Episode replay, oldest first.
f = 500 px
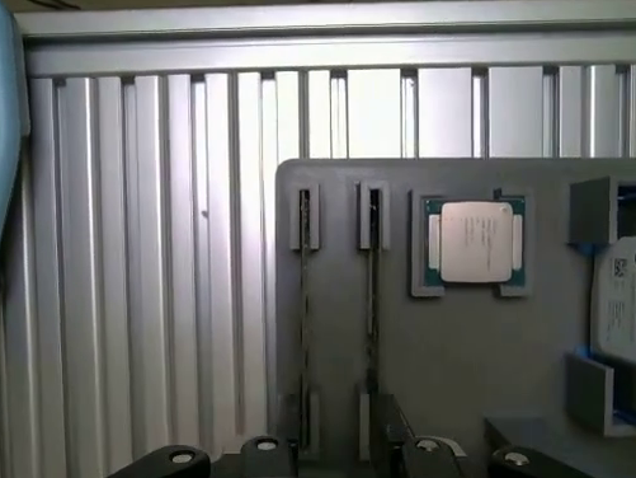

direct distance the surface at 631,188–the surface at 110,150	276 mm
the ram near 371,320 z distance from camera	275 mm
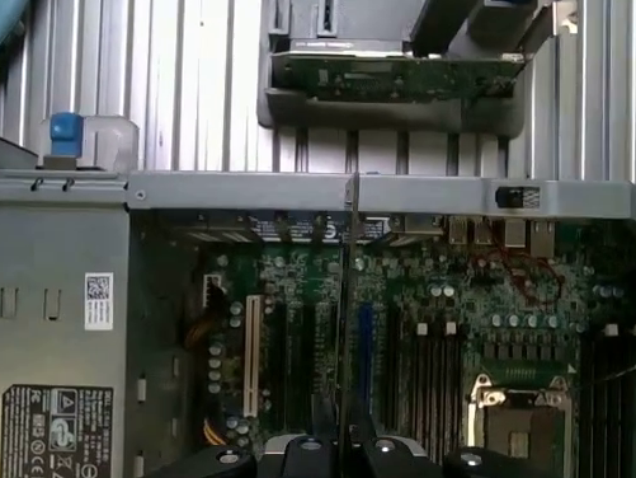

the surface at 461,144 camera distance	404 mm
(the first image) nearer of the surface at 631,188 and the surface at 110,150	the surface at 631,188
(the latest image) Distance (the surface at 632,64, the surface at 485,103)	132 mm
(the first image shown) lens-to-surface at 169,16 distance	288 mm
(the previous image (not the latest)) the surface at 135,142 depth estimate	290 mm
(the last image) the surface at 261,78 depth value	399 mm
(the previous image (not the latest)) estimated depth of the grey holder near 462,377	278 mm
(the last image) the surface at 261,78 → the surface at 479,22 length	169 mm
